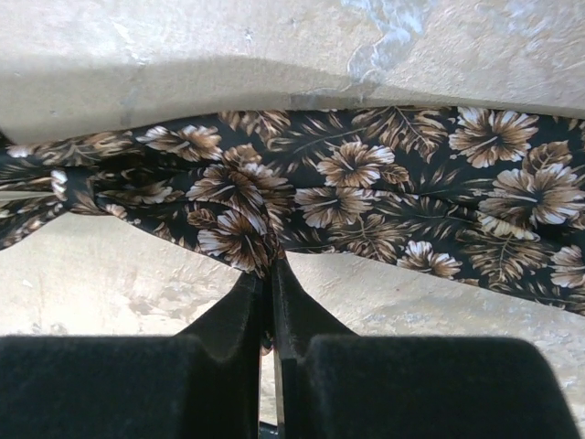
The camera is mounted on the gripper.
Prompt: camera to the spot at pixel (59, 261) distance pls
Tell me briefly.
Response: It's about 222mm away.

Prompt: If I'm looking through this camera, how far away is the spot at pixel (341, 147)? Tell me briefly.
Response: I'd estimate 139mm.

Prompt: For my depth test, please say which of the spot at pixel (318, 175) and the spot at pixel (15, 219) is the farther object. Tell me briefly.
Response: The spot at pixel (15, 219) is farther.

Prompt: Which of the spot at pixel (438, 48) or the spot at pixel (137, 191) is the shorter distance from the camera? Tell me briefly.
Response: That would be the spot at pixel (438, 48).

